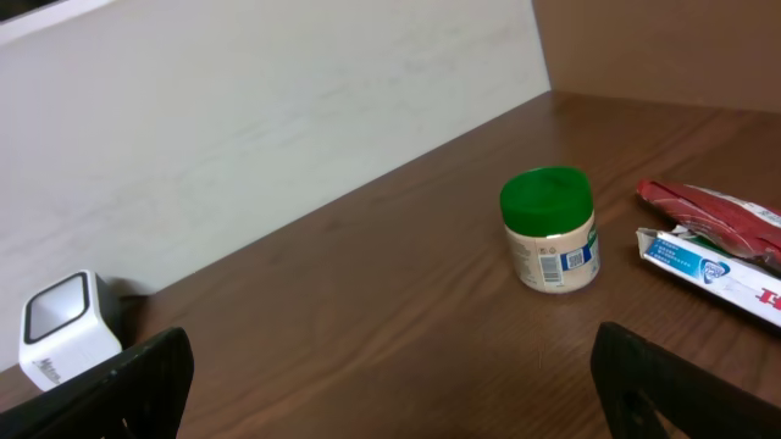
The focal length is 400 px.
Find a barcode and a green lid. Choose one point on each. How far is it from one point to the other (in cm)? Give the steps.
Barcode: pixel (549, 261), depth ≈ 29.9 cm
Green lid: pixel (546, 201), depth ≈ 28.8 cm
Difference in the image plane ≈ 4.5 cm
Depth difference = 29.9 - 28.8 = 1.1 cm
Total distance = √(difference in the image plane² + depth difference²) = √(4.5² + 1.1²) = 4.6 cm
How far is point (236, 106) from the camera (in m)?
0.538
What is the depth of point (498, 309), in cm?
32.9
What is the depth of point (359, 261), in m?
0.467
